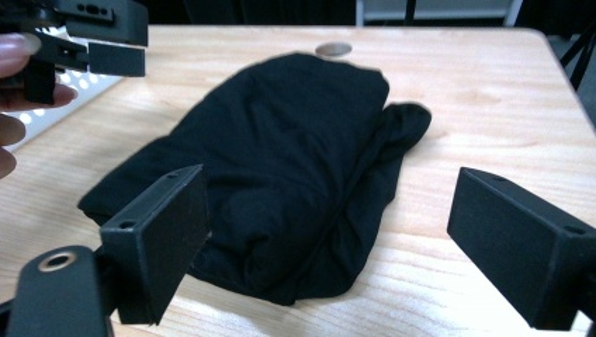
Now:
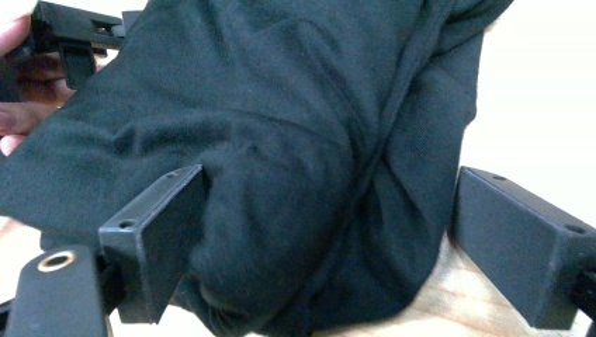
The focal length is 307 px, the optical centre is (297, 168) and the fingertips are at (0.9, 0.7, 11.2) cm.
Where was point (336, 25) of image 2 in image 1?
[326, 139]
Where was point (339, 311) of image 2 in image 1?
[310, 290]
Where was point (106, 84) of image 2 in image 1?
[177, 144]
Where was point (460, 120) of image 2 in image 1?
[384, 197]
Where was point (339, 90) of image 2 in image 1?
[325, 170]
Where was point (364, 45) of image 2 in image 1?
[339, 152]
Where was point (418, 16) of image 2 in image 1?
[368, 141]
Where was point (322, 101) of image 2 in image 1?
[317, 174]
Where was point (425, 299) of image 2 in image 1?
[357, 288]
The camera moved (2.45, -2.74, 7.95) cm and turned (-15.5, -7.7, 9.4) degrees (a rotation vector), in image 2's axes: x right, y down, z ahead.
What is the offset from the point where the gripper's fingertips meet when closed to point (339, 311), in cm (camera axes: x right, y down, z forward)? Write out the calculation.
Match in image 1: (310, 290)
Lens distortion: small
Without the rotation = (310, 290) rotated by (15.5, 7.7, -9.4) degrees = (362, 196)
Disparity in y = 196 − 311 = -115 px
Pixels from centre = 196 − 168 = 28 px
Depth = (focal length × move down − pixels from centre × move ahead) / disparity = (307 × (-2.74) − 28 × 7.95) / (-115) = (-841.18 − 222.6) / (-115) = -1063.78 / (-115) = 9.3 cm
Right of the camera = (x − centre x) × depth / focal length = (339 − 297) × 9.3 / 307 = 1.3 cm
Down from the camera = (y − centre y) × depth / focal length = (311 − 168) × 9.3 / 307 = 4.3 cm
Offset = (right, down, depth) − fingertips = (1.3, 4.3, 9.3) − (0.9, 0.7, 11.2) = (0.4, 3.6, -1.9) cm
Between the fingers? no
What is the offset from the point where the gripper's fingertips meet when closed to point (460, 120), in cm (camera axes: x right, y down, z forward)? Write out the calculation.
Match in image 1: (384, 197)
Lens distortion: small
Without the rotation = (384, 197) rotated by (15.5, 7.7, -9.4) degrees = (430, 94)
Disparity in x = 430 − 460 = -30 px
Pixels from centre = 430 − 297 = 133 px
Depth = (focal length × move right − pixels from centre × move ahead) / disparity = (307 × 2.45 − 133 × 7.95) / (-30) = (752.15 − 1057.35) / (-30) = -305.2 / (-30) = 10.2 cm
Right of the camera = (x − centre x) × depth / focal length = (460 − 297) × 10.2 / 307 = 5.4 cm
Down from the camera = (y − centre y) × depth / focal length = (120 − 168) × 10.2 / 307 = -1.6 cm
Offset = (right, down, depth) − fingertips = (5.4, -1.6, 10.2) − (0.9, 0.7, 11.2) = (4.5, -2.3, -1.0) cm
Between the fingers? no
